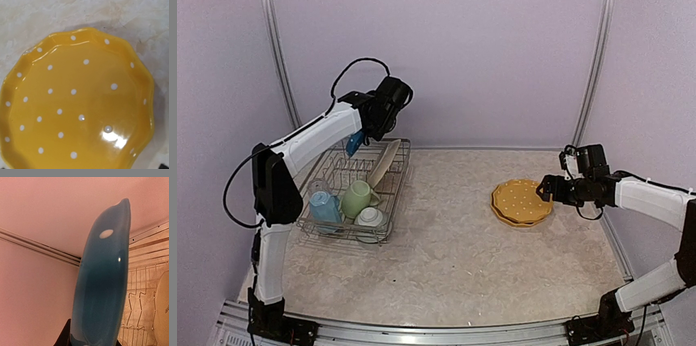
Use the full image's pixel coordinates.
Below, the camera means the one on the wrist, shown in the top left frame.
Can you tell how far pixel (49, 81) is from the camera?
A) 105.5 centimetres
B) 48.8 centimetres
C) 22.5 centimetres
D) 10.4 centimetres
C
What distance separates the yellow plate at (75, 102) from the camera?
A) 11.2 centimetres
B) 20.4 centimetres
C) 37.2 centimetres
B
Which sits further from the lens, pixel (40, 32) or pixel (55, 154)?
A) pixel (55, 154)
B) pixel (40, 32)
B
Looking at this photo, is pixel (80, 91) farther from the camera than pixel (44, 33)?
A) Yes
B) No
B
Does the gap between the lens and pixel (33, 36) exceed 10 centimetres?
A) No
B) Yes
B
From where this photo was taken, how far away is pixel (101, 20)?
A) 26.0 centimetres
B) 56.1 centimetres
A
